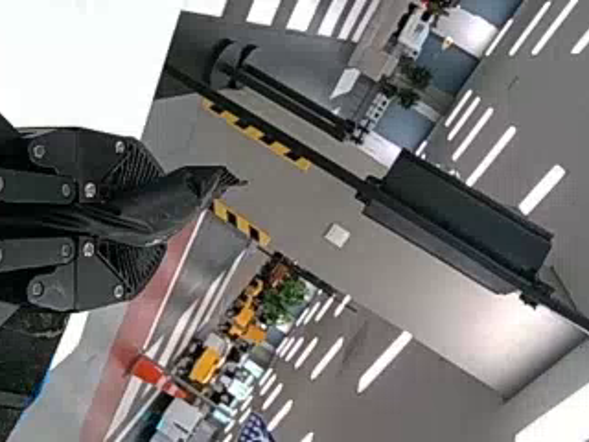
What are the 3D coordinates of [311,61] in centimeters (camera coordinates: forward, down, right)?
(407.5, -163.8, 17.9)

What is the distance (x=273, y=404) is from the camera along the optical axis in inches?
363.78

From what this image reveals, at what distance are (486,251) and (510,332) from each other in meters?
1.06

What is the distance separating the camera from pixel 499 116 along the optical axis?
6.71 meters

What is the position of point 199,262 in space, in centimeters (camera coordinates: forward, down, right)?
(511.5, 53.1, -121.6)

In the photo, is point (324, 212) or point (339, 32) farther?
point (339, 32)

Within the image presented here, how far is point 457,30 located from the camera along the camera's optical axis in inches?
384.10

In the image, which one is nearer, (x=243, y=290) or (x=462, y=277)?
(x=462, y=277)

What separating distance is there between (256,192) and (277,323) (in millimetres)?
8451

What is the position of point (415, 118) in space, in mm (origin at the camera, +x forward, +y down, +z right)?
(10621, -2737, 3219)

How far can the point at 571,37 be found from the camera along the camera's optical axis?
18.384 feet

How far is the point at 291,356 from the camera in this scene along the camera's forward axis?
32.535ft

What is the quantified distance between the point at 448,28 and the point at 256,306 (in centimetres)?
850.9

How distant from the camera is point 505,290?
5.281 feet

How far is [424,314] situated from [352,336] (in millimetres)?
4949

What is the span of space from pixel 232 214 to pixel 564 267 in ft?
7.72

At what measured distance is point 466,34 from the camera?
31.943 ft

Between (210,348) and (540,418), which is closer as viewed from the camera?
(540,418)

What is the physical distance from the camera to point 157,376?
5254 millimetres

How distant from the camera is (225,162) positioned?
2.49 metres

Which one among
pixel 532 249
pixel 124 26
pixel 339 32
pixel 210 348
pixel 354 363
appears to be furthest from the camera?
pixel 210 348

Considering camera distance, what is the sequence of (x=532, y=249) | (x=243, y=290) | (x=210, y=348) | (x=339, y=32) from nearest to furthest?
(x=532, y=249), (x=339, y=32), (x=210, y=348), (x=243, y=290)

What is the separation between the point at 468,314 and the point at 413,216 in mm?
1138
